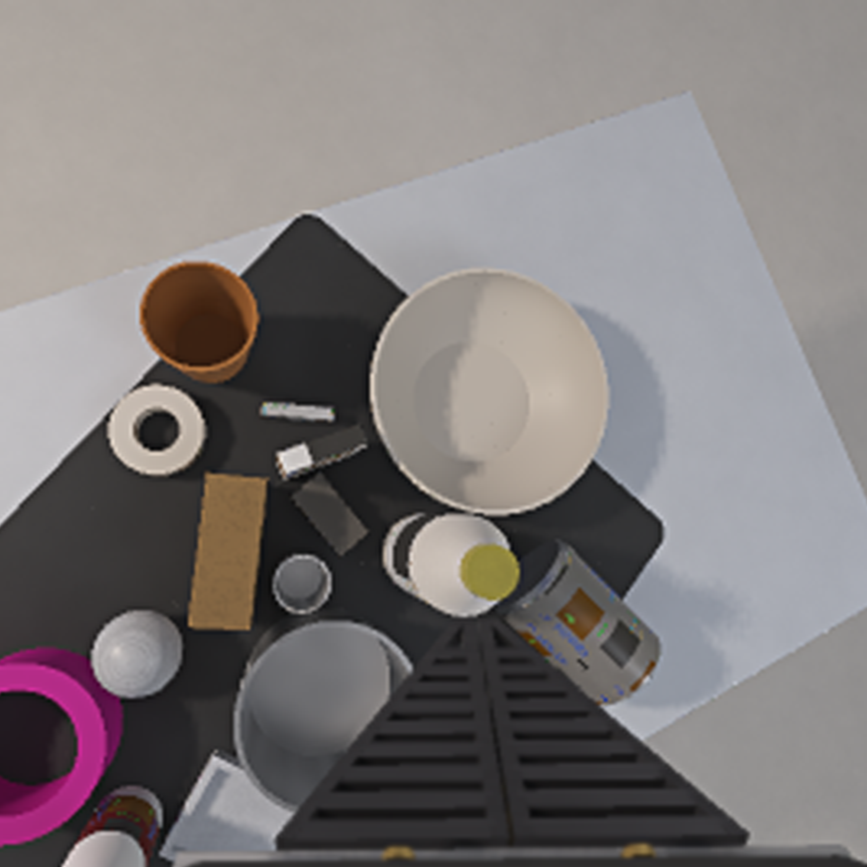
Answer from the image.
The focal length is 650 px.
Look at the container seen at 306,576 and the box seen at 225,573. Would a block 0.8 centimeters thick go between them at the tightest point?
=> Yes
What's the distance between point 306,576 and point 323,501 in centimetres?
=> 6.0
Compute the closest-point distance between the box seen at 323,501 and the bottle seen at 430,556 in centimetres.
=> 1.7
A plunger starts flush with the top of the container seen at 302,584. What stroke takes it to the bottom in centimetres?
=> 5.0
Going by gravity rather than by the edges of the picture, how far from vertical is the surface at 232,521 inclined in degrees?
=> 90
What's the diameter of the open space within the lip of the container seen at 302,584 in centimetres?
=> 3.6
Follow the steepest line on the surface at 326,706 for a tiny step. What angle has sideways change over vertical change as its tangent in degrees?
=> 90
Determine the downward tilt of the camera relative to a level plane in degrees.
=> 74
